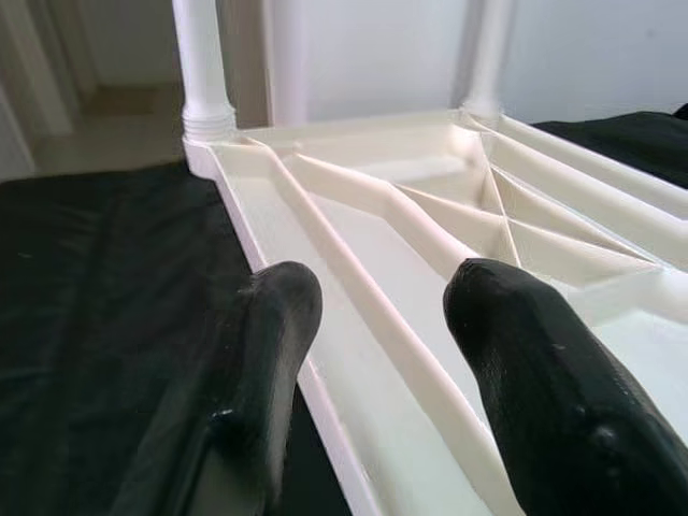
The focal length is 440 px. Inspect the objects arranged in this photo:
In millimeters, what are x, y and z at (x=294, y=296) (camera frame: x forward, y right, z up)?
(86, -11, -7)

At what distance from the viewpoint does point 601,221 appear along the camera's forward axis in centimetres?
31.5

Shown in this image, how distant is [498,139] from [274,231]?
0.782ft

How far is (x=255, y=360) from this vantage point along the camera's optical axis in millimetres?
63

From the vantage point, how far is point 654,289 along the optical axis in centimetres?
23.4

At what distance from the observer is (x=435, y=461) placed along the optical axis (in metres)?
0.152

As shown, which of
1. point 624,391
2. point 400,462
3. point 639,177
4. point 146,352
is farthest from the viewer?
point 639,177

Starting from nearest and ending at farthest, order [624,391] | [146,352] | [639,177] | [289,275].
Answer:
[624,391], [289,275], [146,352], [639,177]

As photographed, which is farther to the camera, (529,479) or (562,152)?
(562,152)

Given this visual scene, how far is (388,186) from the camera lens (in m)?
0.306

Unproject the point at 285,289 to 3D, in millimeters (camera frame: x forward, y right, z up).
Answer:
(84, -12, -6)

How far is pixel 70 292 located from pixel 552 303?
26.7 cm

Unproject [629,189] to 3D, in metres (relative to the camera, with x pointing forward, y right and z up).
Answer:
(0.337, 0.212, 0.052)

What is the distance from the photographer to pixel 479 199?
35.2 cm

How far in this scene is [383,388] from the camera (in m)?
0.175

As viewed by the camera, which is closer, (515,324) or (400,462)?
(515,324)

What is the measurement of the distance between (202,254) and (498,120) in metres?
0.374

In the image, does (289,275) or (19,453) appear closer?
(289,275)

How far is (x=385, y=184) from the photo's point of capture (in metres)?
0.309

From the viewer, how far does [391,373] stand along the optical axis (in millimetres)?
181

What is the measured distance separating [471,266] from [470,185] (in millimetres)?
284

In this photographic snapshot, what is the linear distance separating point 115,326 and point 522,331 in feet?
0.728

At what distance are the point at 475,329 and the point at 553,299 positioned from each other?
0.016 meters
